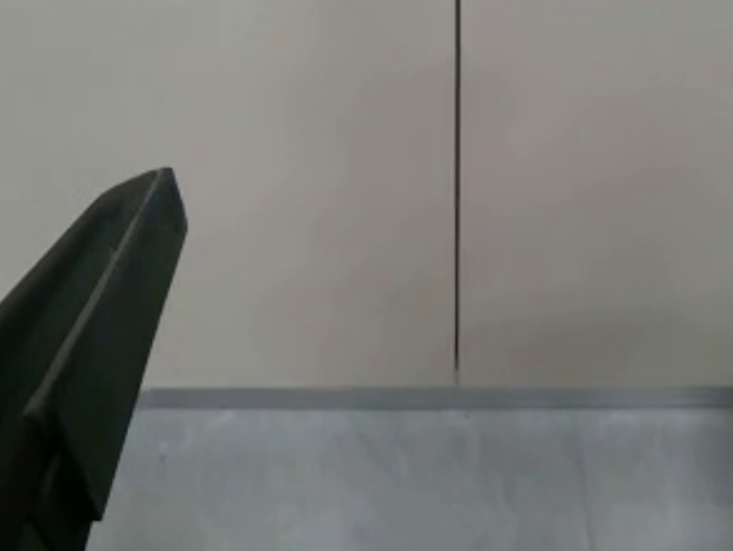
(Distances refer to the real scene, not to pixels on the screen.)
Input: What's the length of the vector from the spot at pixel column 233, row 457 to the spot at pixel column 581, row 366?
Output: Around 33.0 centimeters, point to point.
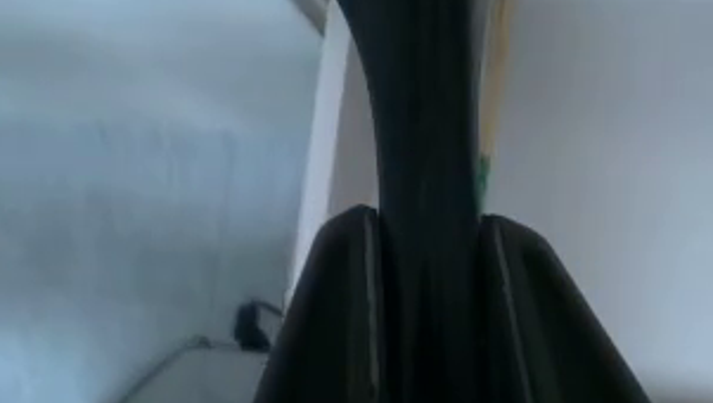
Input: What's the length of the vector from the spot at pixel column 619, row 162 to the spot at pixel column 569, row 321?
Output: Around 51.0 centimeters, point to point.
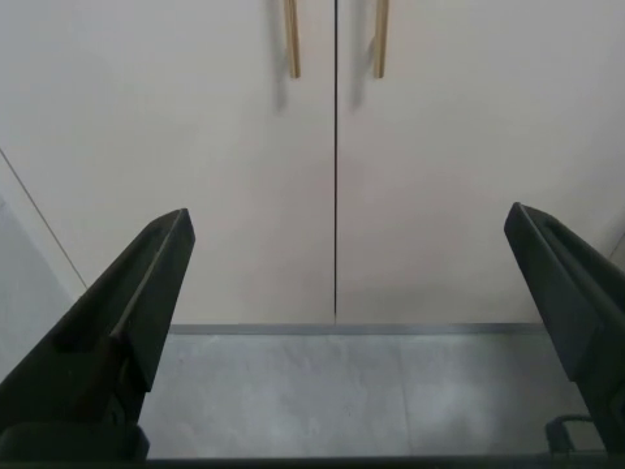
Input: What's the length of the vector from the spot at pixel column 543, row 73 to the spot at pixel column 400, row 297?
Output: Around 35.8 centimeters, point to point.
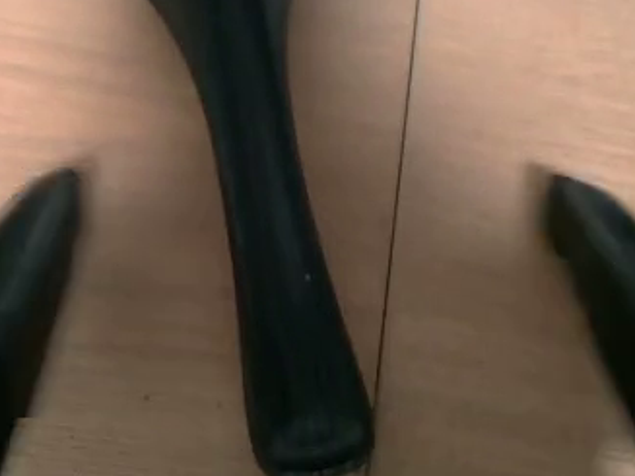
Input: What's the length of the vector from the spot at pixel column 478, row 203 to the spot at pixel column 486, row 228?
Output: Around 0.6 centimeters, point to point.
